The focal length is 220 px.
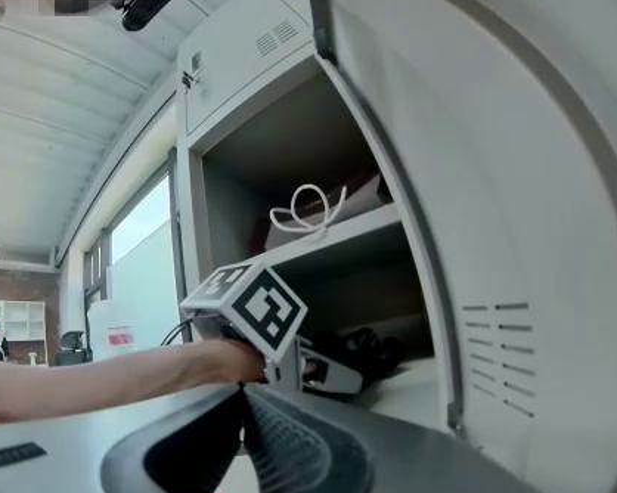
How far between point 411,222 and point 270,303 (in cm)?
12.9

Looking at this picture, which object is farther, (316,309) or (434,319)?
(316,309)

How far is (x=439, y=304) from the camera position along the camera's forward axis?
0.163m

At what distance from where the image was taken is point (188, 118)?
1.116ft

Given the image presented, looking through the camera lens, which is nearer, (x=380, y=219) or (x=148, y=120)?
(x=380, y=219)

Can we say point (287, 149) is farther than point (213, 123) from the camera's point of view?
Yes

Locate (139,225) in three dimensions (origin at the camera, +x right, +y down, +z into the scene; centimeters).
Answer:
(-167.4, -26.2, 182.6)

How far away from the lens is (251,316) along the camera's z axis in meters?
0.151

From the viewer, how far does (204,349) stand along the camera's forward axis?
138mm

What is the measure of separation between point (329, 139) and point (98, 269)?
341.6cm

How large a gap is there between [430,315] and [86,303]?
157.40 inches

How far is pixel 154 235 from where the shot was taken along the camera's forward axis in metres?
1.616

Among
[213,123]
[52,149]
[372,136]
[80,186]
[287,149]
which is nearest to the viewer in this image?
[372,136]

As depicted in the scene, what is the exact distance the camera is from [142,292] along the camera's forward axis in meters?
1.572

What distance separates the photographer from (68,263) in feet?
6.885

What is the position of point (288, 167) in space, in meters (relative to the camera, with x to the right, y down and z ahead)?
(-0.037, -0.167, 0.465)

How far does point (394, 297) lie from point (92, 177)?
2.809 m

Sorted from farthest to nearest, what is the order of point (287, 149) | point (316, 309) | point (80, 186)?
point (80, 186), point (316, 309), point (287, 149)

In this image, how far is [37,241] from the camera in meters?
1.928

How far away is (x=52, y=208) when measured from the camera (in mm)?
1664

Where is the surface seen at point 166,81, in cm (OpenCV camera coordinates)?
(-88.8, -118.8, 116.2)

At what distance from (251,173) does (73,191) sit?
2.891 metres

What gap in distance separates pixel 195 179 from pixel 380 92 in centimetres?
27.7
